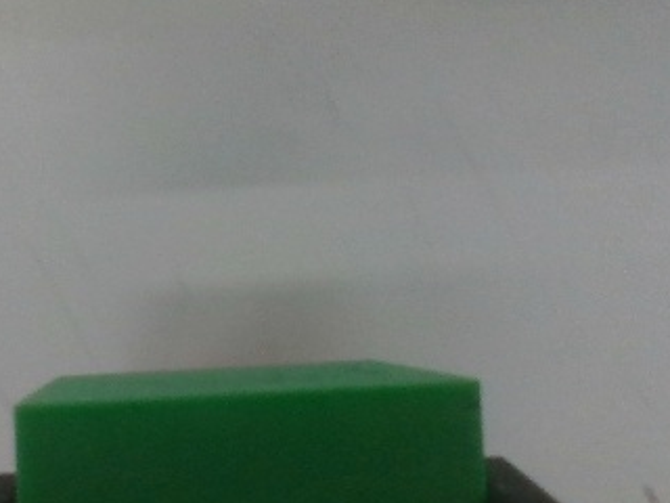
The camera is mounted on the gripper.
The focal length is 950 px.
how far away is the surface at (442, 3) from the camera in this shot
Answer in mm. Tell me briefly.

305 millimeters or so.

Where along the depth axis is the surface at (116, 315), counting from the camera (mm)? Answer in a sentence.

Its depth is about 263 millimeters.

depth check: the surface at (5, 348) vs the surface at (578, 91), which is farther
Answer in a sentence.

The surface at (578, 91) is the more distant one.

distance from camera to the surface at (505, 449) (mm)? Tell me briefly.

281 millimeters from the camera.

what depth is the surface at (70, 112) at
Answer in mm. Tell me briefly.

272 millimeters or so.

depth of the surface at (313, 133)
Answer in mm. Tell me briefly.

Close to 288 millimeters.

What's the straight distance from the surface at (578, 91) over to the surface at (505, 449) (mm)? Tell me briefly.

Close to 113 millimeters.

